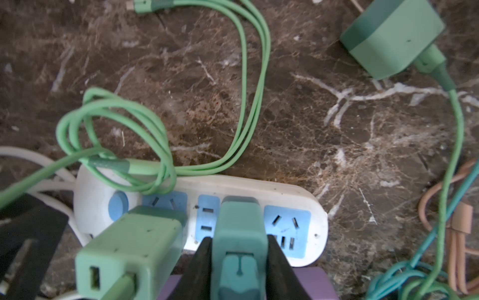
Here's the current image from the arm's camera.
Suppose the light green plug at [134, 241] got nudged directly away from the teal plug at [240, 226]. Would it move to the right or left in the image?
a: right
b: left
b: left

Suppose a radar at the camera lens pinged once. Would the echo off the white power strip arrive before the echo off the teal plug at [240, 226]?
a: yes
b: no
b: no

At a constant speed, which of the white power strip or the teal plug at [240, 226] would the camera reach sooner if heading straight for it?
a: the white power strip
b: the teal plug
b: the teal plug

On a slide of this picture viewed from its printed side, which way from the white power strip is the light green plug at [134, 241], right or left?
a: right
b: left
b: left

